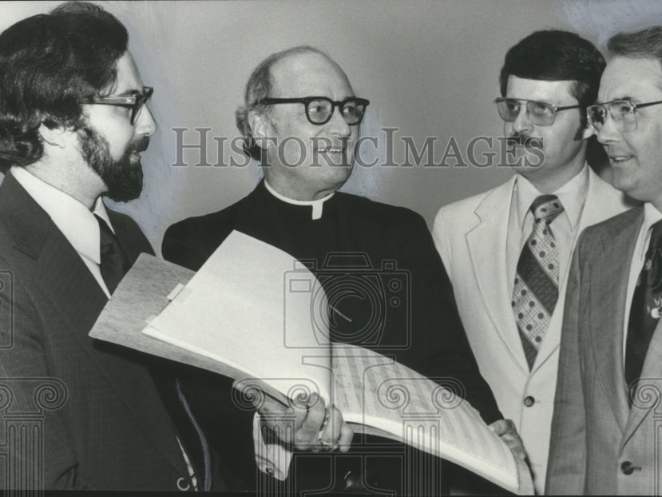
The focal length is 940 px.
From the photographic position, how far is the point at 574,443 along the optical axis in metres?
2.14

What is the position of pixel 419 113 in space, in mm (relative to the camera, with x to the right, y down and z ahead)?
(214, -326, 2274)

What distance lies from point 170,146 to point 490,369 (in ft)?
3.11

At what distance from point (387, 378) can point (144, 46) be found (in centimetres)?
101

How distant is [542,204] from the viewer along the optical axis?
2.22 meters

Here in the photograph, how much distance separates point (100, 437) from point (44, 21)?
3.39 feet

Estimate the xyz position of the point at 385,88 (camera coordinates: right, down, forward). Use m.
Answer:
(0.13, -0.39, 2.28)

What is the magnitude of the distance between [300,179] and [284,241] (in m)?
0.16

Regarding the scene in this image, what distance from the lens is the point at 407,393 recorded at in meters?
2.19

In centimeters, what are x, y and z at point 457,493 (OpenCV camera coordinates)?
(30, 58, 223)

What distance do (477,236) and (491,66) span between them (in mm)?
406

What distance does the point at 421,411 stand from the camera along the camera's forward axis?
215cm

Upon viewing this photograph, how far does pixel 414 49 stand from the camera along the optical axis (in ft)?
7.51

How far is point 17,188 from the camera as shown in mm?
2307

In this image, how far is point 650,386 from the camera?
6.85ft

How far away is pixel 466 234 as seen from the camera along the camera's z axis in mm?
2256

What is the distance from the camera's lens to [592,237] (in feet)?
7.19

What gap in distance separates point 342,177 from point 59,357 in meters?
0.79
